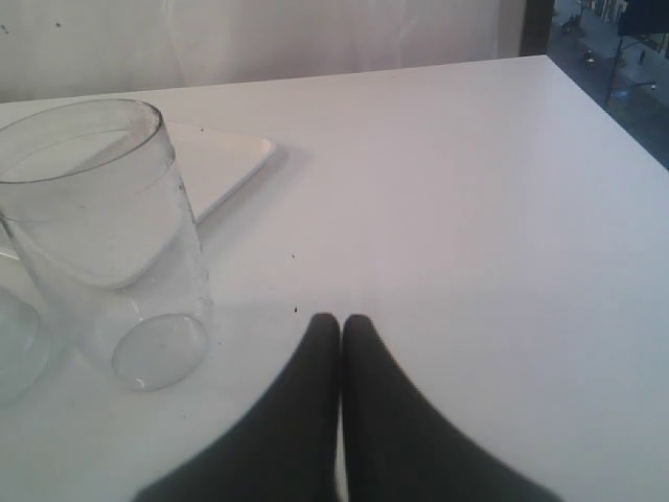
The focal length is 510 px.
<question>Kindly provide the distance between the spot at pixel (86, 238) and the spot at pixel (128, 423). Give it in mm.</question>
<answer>120 millimeters</answer>
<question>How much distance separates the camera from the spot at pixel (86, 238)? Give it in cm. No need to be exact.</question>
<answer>23 centimeters</answer>
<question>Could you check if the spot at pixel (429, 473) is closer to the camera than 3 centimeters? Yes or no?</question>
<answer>no</answer>
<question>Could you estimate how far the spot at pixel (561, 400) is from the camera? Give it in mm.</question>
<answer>276 millimeters</answer>
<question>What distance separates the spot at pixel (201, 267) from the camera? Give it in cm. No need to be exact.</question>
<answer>29 centimeters</answer>
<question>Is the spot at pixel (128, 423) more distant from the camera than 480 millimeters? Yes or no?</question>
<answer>no</answer>
